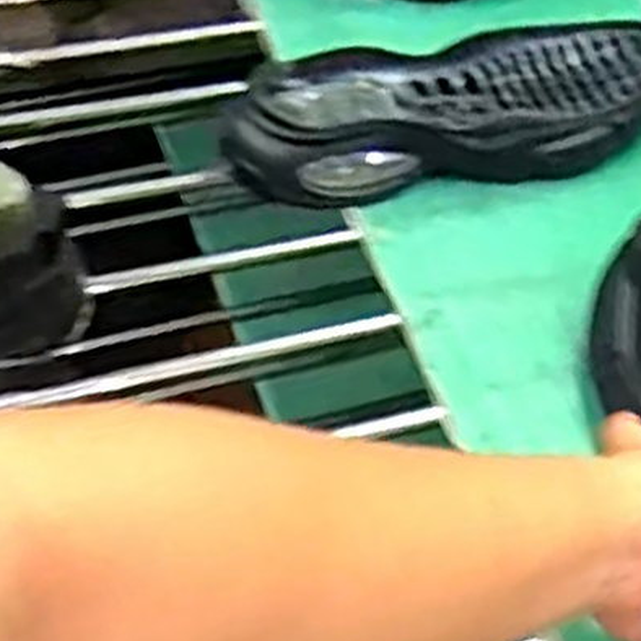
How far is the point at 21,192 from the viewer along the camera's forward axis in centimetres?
57.4

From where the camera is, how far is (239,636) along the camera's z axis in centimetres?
29.6

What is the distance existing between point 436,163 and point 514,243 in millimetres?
70

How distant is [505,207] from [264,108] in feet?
0.520

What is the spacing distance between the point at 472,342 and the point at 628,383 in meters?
0.101

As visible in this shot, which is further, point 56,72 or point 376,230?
point 56,72

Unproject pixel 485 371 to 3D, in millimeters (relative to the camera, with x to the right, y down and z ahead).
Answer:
(91, 28, 635)

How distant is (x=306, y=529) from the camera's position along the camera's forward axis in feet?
1.042

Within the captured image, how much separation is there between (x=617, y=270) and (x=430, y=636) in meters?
0.333

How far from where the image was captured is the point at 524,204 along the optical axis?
2.395 feet

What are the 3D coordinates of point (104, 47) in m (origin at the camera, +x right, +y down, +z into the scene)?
(-0.146, -0.185, 0.834)

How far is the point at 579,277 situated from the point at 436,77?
17.3cm

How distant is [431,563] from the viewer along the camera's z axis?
1.131ft

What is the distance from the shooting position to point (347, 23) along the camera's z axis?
2.774ft

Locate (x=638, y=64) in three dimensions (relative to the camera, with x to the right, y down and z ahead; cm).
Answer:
(21.1, -16.9, 77.5)

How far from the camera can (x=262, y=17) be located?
850 mm

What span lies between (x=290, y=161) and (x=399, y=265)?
89mm

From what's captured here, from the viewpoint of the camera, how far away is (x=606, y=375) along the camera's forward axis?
0.612 m

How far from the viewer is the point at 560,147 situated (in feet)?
2.403
